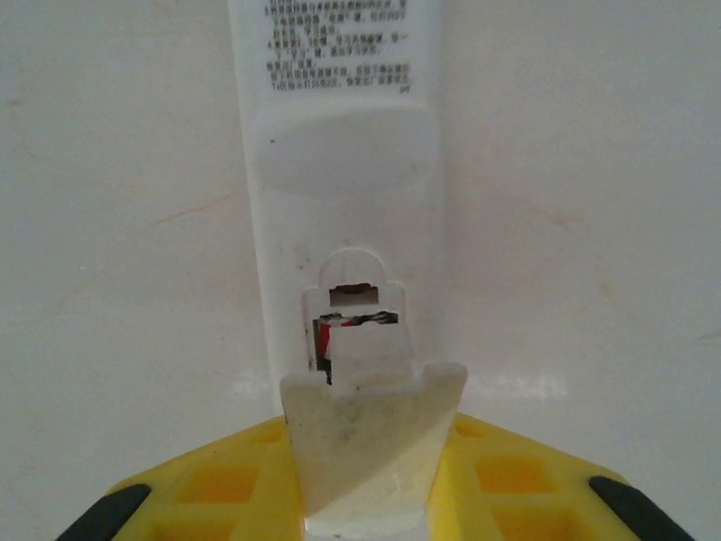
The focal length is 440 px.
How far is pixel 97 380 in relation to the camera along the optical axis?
133 millimetres

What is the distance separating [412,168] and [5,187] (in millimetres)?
109

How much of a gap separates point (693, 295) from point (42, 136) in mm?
190

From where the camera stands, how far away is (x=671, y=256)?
0.13 m

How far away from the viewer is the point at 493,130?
0.12 metres

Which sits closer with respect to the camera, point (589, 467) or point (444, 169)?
point (589, 467)

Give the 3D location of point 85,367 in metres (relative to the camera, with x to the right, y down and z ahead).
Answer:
(-0.083, 0.030, 0.132)

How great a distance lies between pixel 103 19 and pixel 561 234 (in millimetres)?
134

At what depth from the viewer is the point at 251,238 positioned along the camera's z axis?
0.407ft

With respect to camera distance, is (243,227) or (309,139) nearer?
(309,139)

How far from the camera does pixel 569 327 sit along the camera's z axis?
0.439ft

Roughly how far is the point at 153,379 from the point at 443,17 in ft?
0.43

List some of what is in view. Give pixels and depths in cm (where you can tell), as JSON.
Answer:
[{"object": "remote control", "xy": [338, 147], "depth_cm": 10.2}, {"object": "white battery cover", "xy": [373, 411], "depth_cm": 7.2}, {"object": "dark battery", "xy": [325, 338]}]

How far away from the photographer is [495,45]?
114 mm

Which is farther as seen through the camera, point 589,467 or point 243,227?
point 243,227

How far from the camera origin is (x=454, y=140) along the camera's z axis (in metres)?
0.12

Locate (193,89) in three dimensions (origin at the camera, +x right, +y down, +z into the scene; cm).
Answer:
(-4.3, -4.7, 11.4)

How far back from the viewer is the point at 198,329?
0.13 meters
